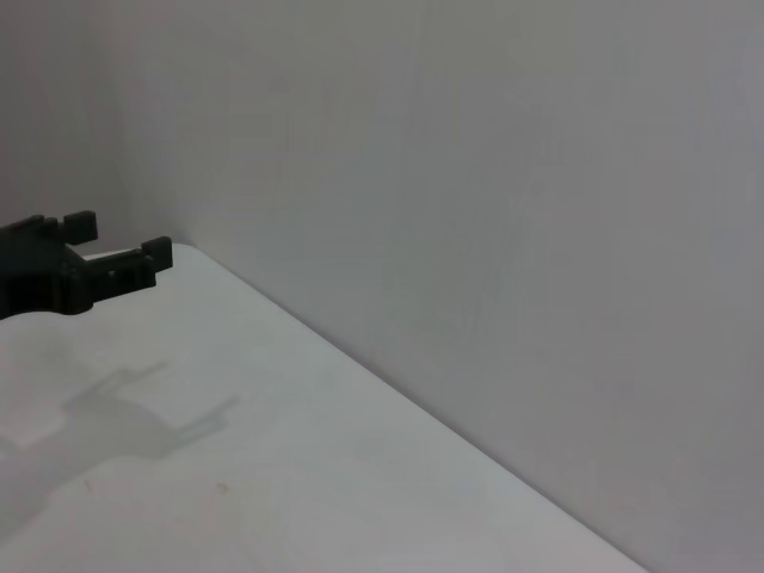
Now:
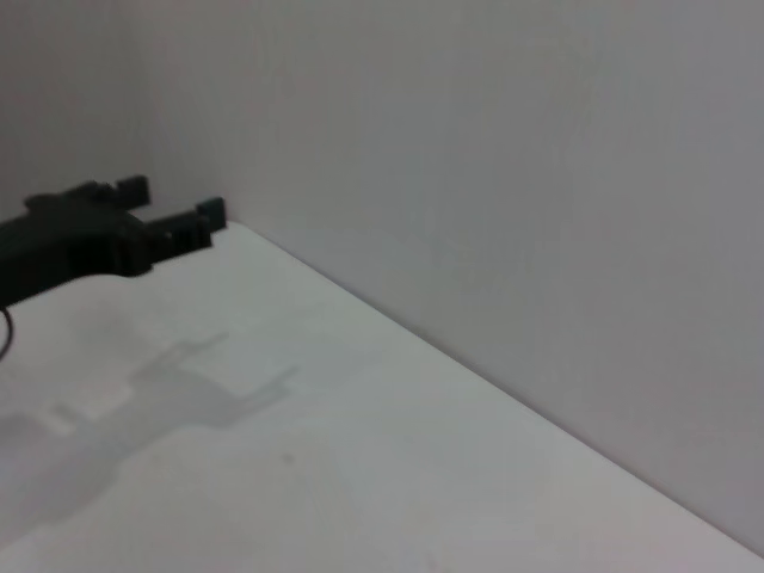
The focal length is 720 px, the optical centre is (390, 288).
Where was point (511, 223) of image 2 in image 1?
[450, 269]
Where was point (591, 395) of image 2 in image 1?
[520, 437]
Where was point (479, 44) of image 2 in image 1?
[425, 99]
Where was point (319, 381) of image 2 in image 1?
[258, 414]
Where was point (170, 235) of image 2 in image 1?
[112, 274]
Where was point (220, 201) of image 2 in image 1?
[167, 240]
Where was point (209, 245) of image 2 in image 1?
[153, 284]
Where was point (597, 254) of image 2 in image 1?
[528, 304]
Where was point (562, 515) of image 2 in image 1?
[487, 554]
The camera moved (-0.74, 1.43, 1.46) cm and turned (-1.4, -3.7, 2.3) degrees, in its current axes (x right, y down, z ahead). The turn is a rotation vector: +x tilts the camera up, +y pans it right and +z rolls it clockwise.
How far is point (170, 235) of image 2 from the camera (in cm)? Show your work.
Match in image 1: (112, 274)
Lens distortion: small
With the camera's turn undone = (112, 274) rotated by (1.4, 3.7, -2.3) degrees = (163, 267)
Shift in y = 267 - 235 = 32 px
Pixels from centre = 267 - 288 = -21 px
Depth = (focal length * move down - pixels from centre * move ahead) / shift = (720 * 1.43 - (-21) * 1.46) / 32 = (1029.6 - (-30.66)) / 32 = 1060.26 / 32 = 33.1 cm
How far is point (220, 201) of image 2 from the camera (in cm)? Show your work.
Match in image 1: (167, 240)
Lens distortion: small
With the camera's turn undone = (167, 240) rotated by (1.4, 3.7, -2.3) degrees = (215, 231)
Shift in y = 231 - 201 = 30 px
Pixels from centre = 231 - 288 = -57 px
Depth = (focal length * move down - pixels from centre * move ahead) / shift = (720 * 1.43 - (-57) * 1.46) / 30 = (1029.6 - (-83.22)) / 30 = 1112.82 / 30 = 37.1 cm
